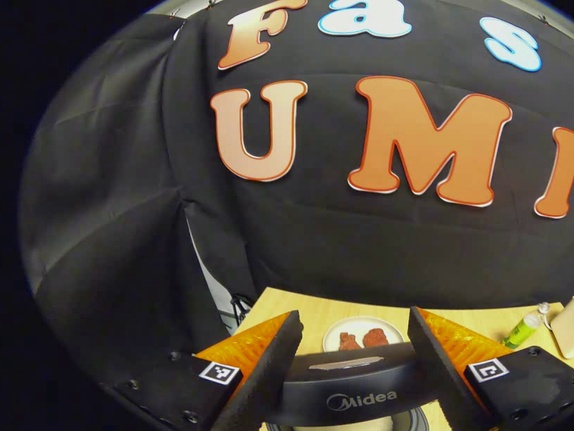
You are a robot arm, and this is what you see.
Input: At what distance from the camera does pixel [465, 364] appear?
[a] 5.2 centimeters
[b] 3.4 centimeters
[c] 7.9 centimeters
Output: [a] 5.2 centimeters
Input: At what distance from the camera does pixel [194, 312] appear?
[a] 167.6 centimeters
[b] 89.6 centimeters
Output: [b] 89.6 centimeters
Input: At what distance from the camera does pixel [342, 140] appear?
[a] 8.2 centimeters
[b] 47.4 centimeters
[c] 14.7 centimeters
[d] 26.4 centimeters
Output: [b] 47.4 centimeters
